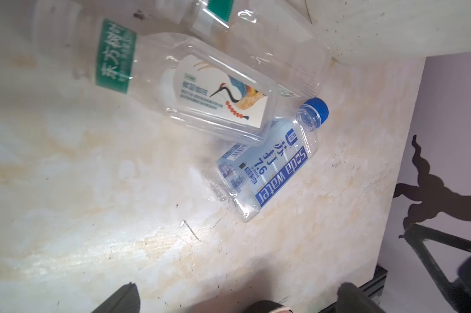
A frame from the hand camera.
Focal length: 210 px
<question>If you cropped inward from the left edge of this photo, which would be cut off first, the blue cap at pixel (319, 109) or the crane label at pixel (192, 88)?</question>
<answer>the crane label</answer>
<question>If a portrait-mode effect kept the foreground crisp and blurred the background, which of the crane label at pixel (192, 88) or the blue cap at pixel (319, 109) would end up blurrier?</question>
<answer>the blue cap</answer>
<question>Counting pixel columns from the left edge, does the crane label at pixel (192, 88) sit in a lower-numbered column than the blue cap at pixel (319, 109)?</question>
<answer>yes</answer>
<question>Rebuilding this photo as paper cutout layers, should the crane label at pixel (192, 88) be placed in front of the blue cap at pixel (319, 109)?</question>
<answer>yes</answer>
